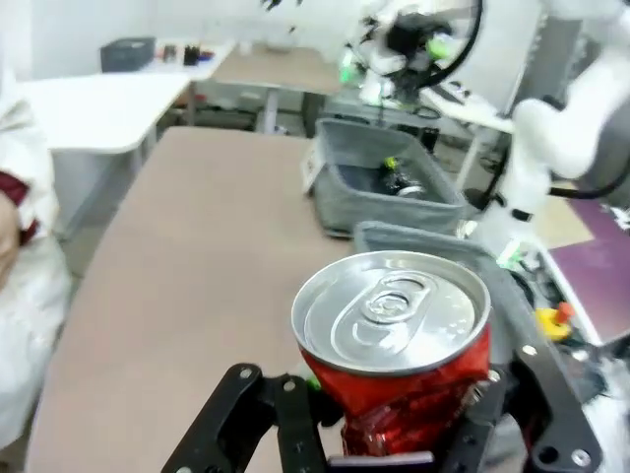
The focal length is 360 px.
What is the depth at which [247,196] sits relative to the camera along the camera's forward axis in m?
0.599

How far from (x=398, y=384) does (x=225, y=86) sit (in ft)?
9.734

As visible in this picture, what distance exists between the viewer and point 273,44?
80.99 inches

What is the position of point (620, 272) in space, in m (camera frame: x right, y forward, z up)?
(0.840, 0.721, -0.084)

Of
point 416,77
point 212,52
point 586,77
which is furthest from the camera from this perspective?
point 212,52

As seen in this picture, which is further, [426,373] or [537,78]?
[537,78]

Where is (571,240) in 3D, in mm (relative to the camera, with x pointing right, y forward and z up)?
(708, 810, 2)

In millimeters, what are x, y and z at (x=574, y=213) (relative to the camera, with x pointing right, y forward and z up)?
(800, 897, 88)

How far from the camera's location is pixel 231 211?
560mm

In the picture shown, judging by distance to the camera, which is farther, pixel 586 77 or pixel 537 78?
pixel 537 78

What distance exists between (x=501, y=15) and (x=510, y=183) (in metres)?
3.111

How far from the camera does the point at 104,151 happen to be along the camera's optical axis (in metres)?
0.675

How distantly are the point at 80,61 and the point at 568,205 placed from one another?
2270 millimetres

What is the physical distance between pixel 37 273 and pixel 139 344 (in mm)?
172

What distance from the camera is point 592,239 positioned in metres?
0.815

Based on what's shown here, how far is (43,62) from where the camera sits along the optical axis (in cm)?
112.2

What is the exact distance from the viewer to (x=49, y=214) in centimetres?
35.2

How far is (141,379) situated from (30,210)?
23.3 cm

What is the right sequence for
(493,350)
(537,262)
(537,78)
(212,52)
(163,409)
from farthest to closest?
(537,78), (212,52), (537,262), (493,350), (163,409)

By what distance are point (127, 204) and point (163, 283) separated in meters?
0.191

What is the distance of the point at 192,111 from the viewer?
2.590 metres

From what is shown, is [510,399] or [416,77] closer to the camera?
[510,399]

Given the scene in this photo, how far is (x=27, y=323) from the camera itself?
12.24 inches
